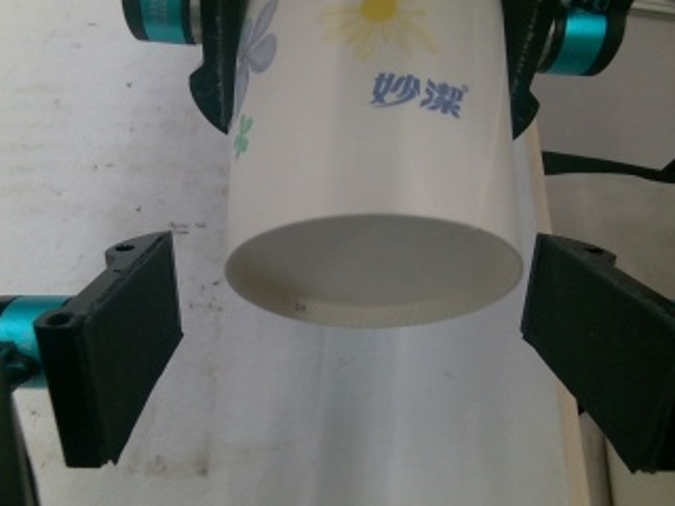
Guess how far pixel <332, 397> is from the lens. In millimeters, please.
183 millimeters
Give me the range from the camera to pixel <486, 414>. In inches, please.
7.4 inches
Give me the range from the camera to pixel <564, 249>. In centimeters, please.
9.4 centimeters
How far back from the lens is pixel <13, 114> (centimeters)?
21.1 centimeters
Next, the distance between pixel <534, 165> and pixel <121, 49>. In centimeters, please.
21.7 centimeters
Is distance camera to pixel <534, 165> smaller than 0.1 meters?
no
